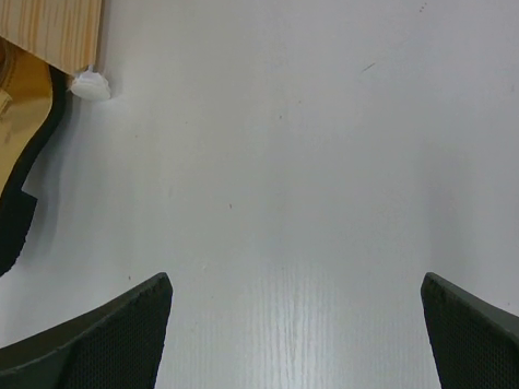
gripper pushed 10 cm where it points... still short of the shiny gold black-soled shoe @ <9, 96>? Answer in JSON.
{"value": true}
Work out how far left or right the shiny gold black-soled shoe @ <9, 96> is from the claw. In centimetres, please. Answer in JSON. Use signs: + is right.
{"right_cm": -26.7}
